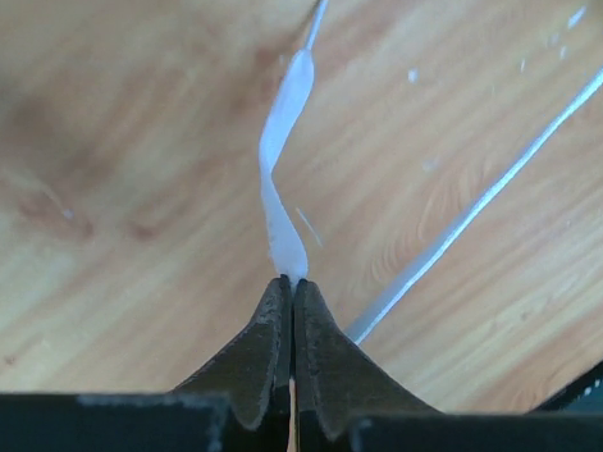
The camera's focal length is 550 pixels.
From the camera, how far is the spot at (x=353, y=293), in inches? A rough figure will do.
Its depth is about 10 inches.
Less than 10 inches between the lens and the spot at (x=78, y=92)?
Yes
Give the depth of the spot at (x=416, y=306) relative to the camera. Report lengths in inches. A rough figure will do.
The depth is 11 inches.
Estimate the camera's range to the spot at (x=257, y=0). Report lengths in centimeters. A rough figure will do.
Maybe 18 centimeters.
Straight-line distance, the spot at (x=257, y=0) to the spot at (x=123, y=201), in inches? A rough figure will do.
About 3 inches.
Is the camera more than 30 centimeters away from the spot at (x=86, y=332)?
No
